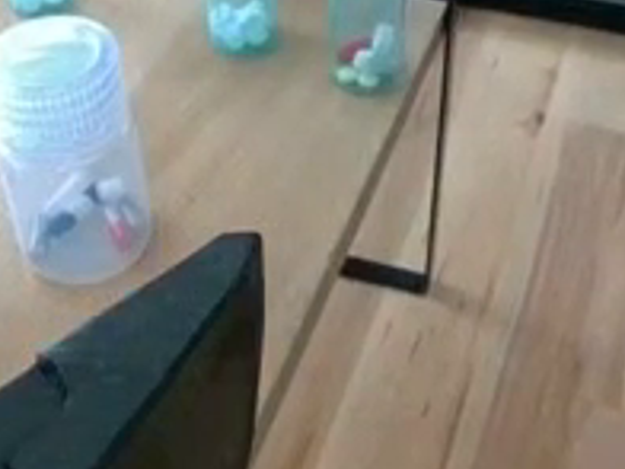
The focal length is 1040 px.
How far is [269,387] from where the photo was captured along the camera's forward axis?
0.25 metres

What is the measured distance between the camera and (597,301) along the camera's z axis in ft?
1.47

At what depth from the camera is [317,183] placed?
0.29m

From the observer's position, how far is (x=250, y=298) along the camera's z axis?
0.10m

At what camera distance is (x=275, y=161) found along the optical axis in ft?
0.97

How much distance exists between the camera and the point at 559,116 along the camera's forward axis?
1.756 ft

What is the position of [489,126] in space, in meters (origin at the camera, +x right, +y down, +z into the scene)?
(0.093, -0.057, 0.533)

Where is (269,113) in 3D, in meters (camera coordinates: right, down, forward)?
(-0.012, -0.037, 0.311)

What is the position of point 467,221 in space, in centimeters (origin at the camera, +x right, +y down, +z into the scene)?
(7.3, -0.7, 48.5)

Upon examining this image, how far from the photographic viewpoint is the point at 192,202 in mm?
285

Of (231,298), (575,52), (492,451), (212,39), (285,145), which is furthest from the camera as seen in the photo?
(575,52)

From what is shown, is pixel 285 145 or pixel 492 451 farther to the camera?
pixel 492 451

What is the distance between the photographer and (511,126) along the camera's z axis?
0.53 meters

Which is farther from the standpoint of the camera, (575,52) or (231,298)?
(575,52)

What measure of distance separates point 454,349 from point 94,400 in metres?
0.37

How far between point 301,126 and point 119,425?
24.4 cm

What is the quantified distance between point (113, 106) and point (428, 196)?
26.3 cm

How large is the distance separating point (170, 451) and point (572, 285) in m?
0.40

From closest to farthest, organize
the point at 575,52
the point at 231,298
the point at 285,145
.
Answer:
the point at 231,298 → the point at 285,145 → the point at 575,52

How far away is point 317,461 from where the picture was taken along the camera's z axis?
15.76 inches

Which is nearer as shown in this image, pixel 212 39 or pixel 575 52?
pixel 212 39

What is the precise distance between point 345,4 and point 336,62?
0.079 ft
